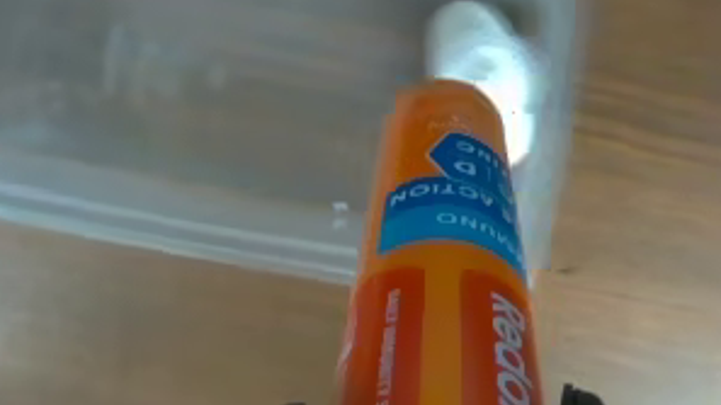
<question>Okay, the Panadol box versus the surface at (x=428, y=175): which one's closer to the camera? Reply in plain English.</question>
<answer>I can't find the Panadol box in this picture.</answer>
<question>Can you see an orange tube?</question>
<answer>Yes.</answer>
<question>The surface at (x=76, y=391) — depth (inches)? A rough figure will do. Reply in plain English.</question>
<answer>The camera sees the surface at (x=76, y=391) at a depth of 17 inches.</answer>
